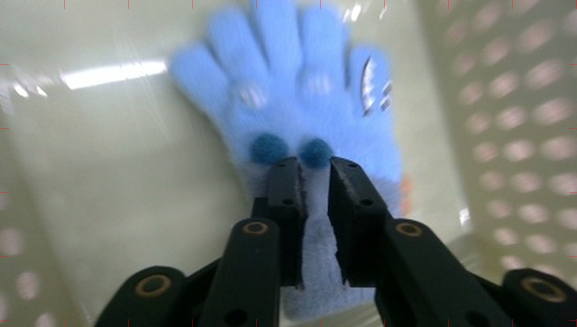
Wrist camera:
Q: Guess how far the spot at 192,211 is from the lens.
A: 5.2 inches
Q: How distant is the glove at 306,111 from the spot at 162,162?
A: 2.6 inches
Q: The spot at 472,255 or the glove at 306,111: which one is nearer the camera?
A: The glove at 306,111
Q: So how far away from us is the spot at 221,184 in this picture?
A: 5.3 inches
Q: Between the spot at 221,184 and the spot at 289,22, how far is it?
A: 3.0 inches
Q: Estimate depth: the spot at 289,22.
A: 4.9 inches
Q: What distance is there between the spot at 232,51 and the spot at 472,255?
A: 6.7 inches
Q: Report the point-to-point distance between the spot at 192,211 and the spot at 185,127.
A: 1.5 inches
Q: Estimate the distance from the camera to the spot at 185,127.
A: 5.1 inches
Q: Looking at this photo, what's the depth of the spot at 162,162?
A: 5.0 inches
